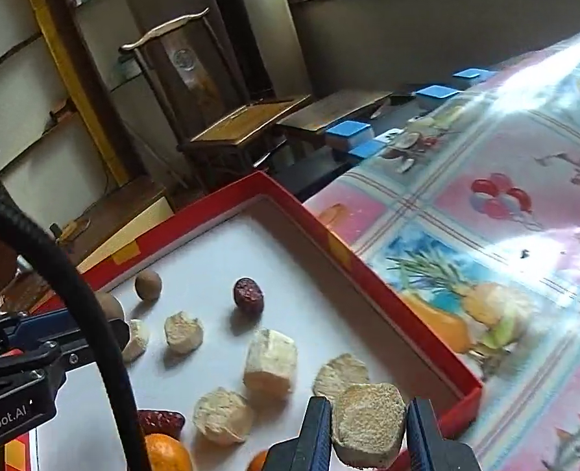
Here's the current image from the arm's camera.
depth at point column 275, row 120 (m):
1.45
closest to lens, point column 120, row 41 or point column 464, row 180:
point column 464, row 180
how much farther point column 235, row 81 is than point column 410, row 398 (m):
1.59
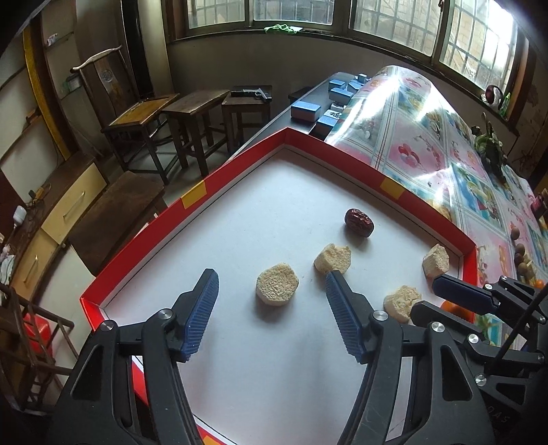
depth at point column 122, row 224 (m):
0.53
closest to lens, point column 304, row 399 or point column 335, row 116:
point column 304, row 399
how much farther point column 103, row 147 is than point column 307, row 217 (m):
1.06
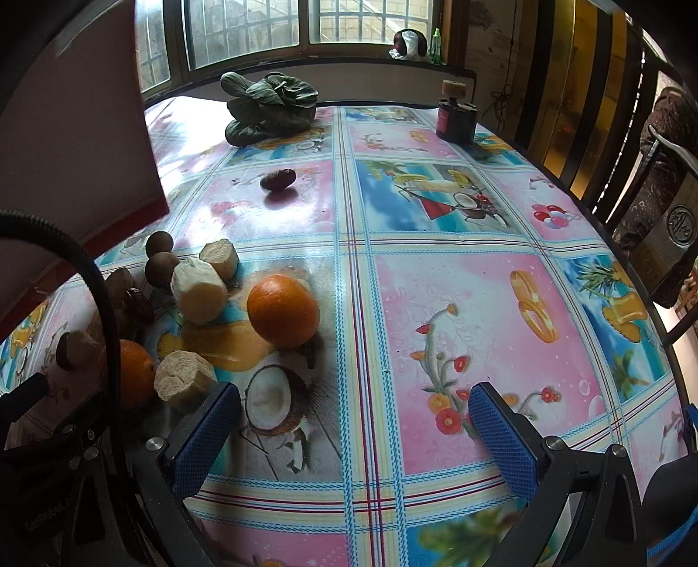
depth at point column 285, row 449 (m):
0.10
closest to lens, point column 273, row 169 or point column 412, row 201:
point column 412, row 201
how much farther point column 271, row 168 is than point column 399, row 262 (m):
0.08
